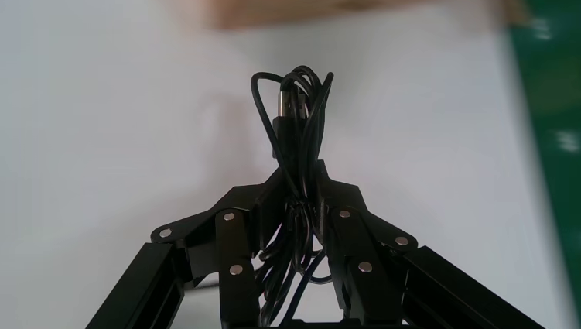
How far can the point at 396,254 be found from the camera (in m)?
0.095

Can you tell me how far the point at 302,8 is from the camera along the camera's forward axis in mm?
226

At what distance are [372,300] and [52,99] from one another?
0.170 m

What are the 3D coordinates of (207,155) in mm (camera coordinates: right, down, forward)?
(-48, -5, 194)

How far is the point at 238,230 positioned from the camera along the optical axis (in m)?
0.101

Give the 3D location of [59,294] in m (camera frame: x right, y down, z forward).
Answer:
(-0.112, 0.063, 0.157)

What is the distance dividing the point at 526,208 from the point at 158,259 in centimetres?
35.1

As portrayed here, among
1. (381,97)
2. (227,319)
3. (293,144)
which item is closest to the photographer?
(227,319)

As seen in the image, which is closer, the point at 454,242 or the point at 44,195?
the point at 44,195

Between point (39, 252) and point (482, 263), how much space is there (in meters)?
0.324

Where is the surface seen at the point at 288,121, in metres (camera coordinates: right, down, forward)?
(-0.001, -0.018, 0.146)

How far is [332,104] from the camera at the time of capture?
0.235m

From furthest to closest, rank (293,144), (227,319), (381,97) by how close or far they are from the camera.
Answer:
(381,97), (293,144), (227,319)

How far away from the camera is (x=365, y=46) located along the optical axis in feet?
0.819

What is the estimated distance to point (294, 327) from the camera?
0.065m

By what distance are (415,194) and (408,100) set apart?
7.4 centimetres

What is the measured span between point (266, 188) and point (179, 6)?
128 mm

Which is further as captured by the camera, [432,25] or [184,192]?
[432,25]

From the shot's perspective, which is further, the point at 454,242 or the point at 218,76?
the point at 454,242

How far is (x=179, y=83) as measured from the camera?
7.41 inches

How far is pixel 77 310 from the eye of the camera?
160mm

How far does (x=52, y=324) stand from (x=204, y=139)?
11.8 centimetres

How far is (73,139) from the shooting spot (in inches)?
6.44
